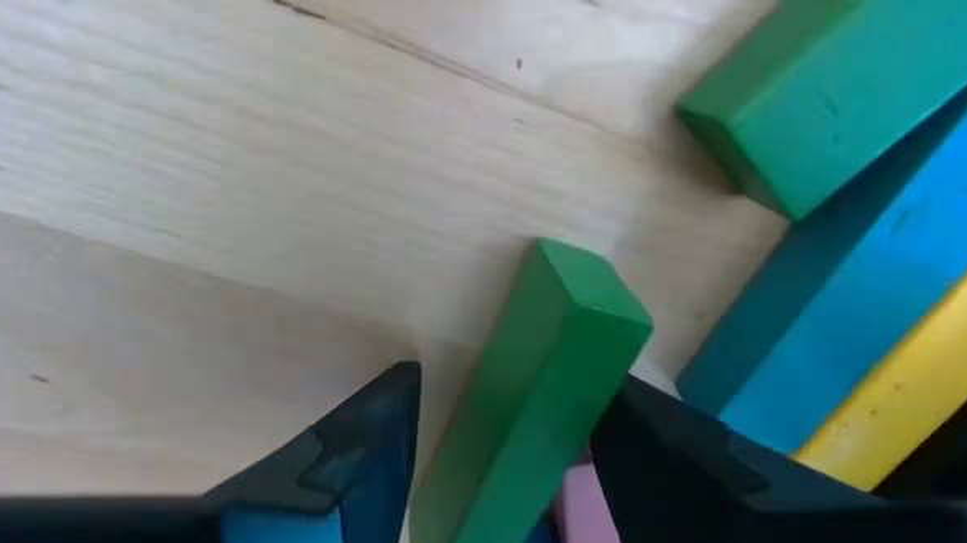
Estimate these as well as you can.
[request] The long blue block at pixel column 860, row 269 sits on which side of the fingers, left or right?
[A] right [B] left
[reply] A
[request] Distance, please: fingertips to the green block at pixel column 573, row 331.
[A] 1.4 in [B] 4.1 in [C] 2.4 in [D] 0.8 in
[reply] A
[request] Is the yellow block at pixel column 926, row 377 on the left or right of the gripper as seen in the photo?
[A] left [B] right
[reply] B
